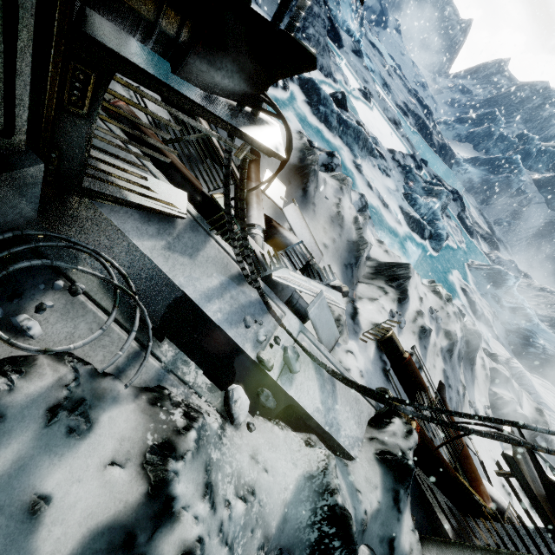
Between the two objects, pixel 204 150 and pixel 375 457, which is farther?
pixel 204 150

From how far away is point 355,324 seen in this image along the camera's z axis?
3.54 m

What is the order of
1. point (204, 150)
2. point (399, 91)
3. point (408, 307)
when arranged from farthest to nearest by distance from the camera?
point (399, 91) > point (408, 307) > point (204, 150)

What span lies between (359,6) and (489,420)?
3163 cm

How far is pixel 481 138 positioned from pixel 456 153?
14.4 m

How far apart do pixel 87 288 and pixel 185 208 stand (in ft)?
2.78

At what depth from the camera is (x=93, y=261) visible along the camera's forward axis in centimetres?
151

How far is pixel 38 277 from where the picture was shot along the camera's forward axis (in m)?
1.32

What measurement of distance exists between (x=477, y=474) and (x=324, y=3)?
2321cm

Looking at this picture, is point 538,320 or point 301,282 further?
point 538,320

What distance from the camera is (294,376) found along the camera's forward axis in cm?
209

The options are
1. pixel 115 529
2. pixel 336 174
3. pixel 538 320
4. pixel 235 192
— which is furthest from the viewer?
pixel 538 320

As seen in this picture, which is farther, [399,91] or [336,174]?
[399,91]

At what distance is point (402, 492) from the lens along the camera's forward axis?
6.83 ft

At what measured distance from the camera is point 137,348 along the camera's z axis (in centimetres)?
147

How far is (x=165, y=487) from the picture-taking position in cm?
108

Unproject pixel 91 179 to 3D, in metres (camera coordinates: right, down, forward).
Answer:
(-1.07, -0.56, 1.59)

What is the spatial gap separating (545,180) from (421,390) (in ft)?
164

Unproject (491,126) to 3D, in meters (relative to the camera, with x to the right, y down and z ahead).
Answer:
(33.20, -23.50, 43.09)

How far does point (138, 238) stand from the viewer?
1.74 meters

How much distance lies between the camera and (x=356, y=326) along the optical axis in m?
3.53

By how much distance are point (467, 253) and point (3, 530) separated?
2043 centimetres

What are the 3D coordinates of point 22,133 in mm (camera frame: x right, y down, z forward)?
(-978, -552, 1066)
